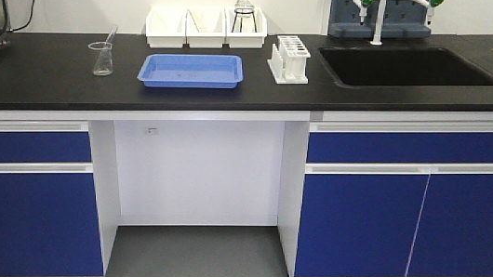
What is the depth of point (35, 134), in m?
1.40
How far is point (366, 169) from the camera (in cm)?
144.8
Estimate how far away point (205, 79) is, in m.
1.40
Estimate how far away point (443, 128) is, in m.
1.38
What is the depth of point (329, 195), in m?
1.48
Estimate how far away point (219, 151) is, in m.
1.81
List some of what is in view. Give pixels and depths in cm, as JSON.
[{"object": "clear glass test tube", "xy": [113, 26], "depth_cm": 196.9}, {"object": "grey pegboard drying rack", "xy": [353, 10], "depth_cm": 189.8}, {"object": "white test tube rack", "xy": [287, 63], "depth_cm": 147.3}, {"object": "glass alcohol lamp", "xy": [244, 8], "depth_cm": 187.1}, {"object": "blue plastic tray", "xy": [180, 68], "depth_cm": 162.4}, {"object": "clear glass beaker", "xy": [101, 56], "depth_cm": 149.7}]
